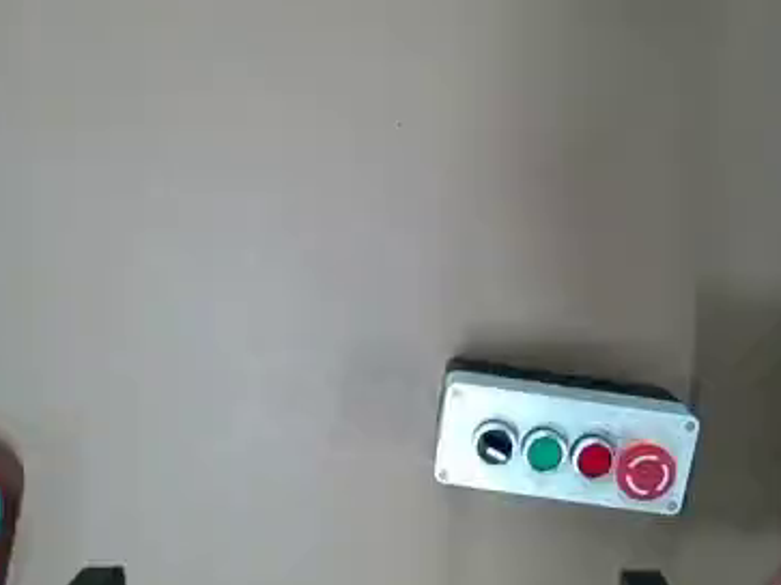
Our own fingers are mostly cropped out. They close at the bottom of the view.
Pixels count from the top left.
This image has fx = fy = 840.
What direction, left or right, puts the gripper in line with the green button located at (545, 450)?
a: right b: left
Answer:
a
Would moving the gripper 900 millimetres in its pointing direction leave it still before the green button located at (545, 450)?
a: Yes b: No
Answer:
b
how much left or right till im lined up with the red button located at (646, 472)
a: right by 147 millimetres b: left by 147 millimetres
Answer:
a
What depth does the camera see the red button located at (646, 472) at?
a: 543 millimetres b: 65 millimetres c: 131 millimetres d: 267 millimetres
Answer:
a
